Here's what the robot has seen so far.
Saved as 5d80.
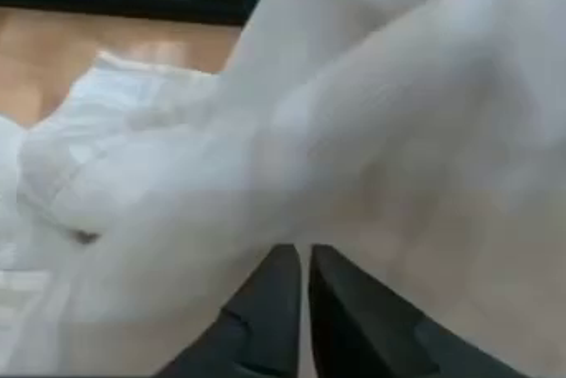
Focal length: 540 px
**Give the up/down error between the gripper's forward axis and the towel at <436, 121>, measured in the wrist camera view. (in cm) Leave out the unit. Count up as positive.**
2.7

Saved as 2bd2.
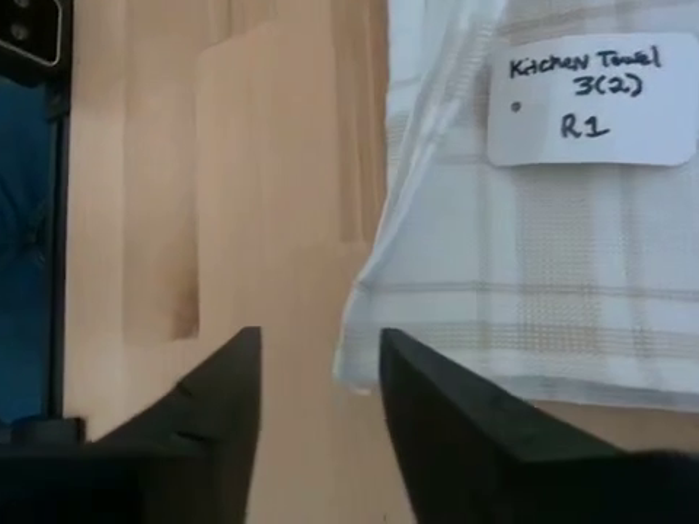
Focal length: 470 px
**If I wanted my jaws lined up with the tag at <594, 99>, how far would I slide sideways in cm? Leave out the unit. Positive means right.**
7.8

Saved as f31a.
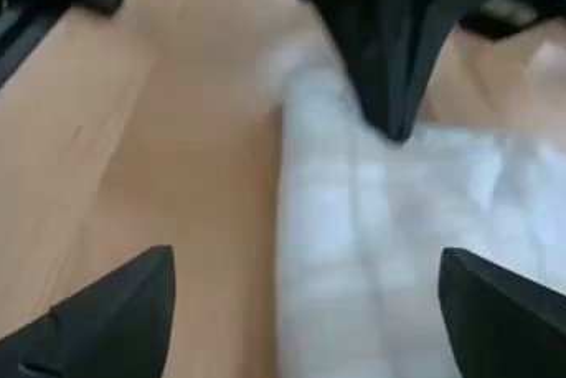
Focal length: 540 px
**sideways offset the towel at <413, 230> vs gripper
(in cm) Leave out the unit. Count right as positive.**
4.1

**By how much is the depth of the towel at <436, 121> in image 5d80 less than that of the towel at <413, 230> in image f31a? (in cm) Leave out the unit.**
6.9

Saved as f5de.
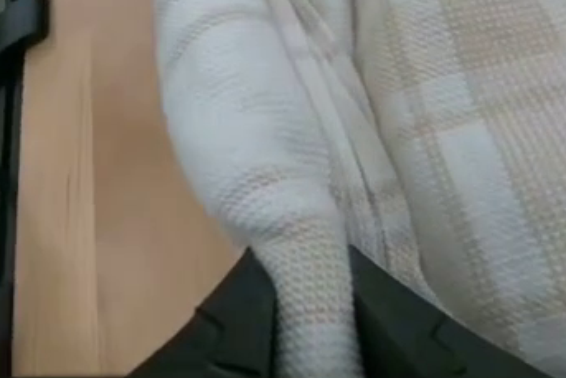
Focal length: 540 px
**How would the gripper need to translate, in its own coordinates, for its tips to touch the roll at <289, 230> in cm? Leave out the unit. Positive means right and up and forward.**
(-0.5, 1.5, -1.5)

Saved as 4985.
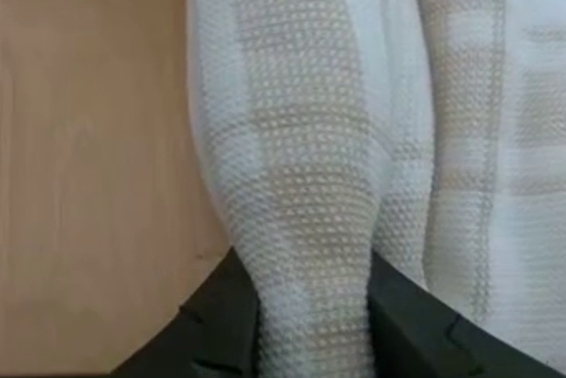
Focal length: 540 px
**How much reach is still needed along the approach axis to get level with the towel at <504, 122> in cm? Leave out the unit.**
1.5

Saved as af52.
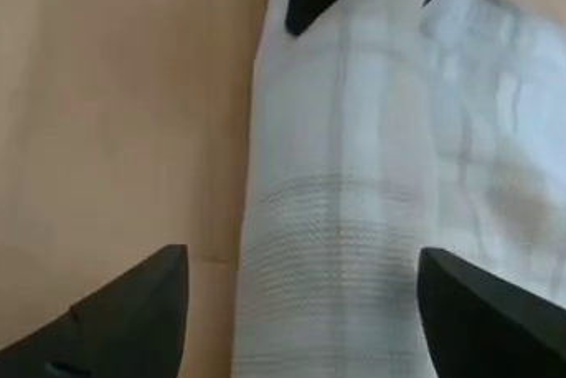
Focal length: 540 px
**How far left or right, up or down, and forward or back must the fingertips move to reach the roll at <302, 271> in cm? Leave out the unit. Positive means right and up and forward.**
(0.0, -1.0, 1.4)

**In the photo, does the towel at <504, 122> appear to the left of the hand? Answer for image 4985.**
no

